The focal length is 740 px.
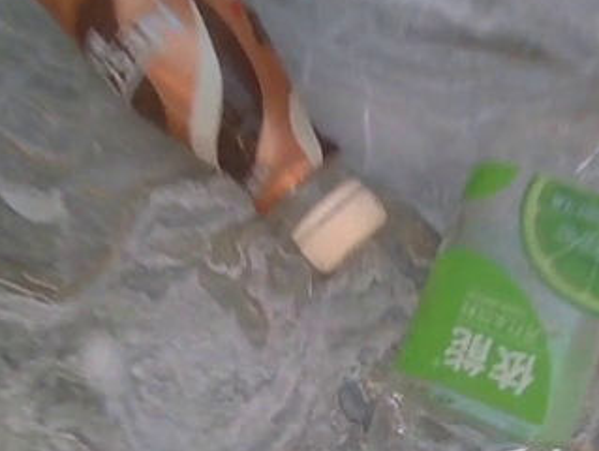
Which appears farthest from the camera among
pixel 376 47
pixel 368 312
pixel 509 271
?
pixel 376 47

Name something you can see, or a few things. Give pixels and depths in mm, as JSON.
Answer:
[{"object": "green-labelled bottle", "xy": [515, 311], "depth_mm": 208}, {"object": "table", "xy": [57, 357], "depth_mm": 277}, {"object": "brown bottle", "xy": [181, 38], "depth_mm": 246}]

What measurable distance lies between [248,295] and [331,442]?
61mm

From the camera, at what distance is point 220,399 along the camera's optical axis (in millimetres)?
267

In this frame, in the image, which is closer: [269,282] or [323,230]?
[323,230]

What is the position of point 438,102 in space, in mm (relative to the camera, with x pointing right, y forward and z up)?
(55, 290, 49)

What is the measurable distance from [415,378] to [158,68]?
13.0cm

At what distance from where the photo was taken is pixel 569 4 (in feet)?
0.971

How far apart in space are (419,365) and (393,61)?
0.451ft

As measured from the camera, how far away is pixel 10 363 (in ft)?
0.915

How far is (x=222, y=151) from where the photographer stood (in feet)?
0.838

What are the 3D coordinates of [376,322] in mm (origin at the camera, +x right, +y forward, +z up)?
(28, 268, -35)

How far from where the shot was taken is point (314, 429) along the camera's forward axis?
26.0cm

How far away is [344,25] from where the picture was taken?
0.995 feet

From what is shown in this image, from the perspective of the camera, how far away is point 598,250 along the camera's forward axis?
21.1cm

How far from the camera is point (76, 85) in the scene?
12.12 inches

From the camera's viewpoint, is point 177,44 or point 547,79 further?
point 547,79

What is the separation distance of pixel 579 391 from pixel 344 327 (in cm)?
9.1
